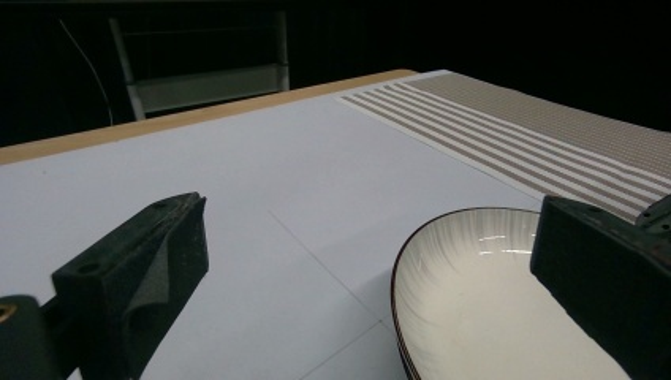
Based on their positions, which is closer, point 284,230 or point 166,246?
point 166,246

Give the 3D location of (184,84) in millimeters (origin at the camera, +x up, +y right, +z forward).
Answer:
(495, -708, 1612)

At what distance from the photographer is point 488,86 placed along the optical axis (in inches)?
23.76

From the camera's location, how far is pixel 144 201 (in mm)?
295

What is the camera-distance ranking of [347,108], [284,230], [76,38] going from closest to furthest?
[284,230]
[347,108]
[76,38]

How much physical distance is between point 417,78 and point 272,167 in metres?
0.395

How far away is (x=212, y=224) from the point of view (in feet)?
0.904

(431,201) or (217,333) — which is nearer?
(217,333)

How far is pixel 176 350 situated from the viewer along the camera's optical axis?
18.6 cm

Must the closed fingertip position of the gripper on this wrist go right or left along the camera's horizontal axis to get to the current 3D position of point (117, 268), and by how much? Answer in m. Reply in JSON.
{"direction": "left", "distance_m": 0.047}

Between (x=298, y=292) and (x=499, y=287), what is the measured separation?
12.8cm

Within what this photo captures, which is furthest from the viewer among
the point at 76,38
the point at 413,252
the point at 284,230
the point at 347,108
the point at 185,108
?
the point at 185,108

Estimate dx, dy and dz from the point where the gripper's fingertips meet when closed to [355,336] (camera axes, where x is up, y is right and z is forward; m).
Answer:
(-0.079, 0.002, 0.086)

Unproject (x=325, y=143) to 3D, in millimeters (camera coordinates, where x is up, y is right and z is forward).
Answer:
(54, -10, 401)

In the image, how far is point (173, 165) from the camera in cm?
34.6

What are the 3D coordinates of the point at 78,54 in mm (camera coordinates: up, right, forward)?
(537, -1017, 1350)

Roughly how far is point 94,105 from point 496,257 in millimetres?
1715

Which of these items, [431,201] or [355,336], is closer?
[355,336]

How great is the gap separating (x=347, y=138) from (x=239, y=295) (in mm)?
245

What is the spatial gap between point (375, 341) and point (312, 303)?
0.045 meters

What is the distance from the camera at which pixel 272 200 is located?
0.306 meters

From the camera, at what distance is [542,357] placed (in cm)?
18.3

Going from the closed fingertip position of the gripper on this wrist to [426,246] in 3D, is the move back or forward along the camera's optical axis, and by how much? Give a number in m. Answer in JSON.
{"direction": "forward", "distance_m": 0.088}

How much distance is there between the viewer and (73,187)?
30.8 cm

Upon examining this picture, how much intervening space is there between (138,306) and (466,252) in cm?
19.8

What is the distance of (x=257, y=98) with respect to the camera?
531mm

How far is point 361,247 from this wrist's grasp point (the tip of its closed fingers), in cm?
15.2
